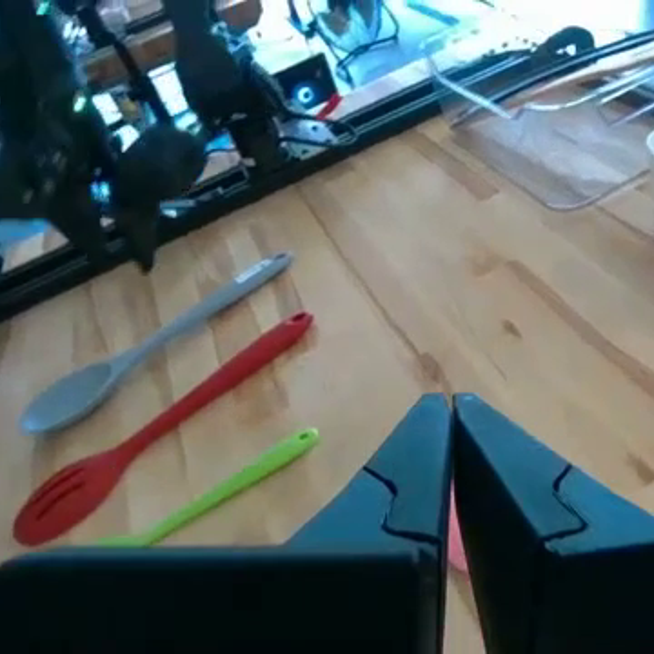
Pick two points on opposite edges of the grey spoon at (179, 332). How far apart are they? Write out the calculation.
True size ≈ 26.9 cm
Edges: (21, 428), (287, 268)
Size in pixels = sqrt((287 - 21)^2 + (428 - 268)^2) = 310 px
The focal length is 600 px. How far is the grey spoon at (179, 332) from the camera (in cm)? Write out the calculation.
Depth = focal length * true size / size in pixels = 600 * 26.9 / 310 = 52.1 cm
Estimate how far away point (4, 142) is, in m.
0.359
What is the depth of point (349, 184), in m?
0.673
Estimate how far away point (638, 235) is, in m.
0.486
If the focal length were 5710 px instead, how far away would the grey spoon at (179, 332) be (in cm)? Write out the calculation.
Depth = focal length * true size / size in pixels = 5710 * 26.9 / 310 = 495.5 cm
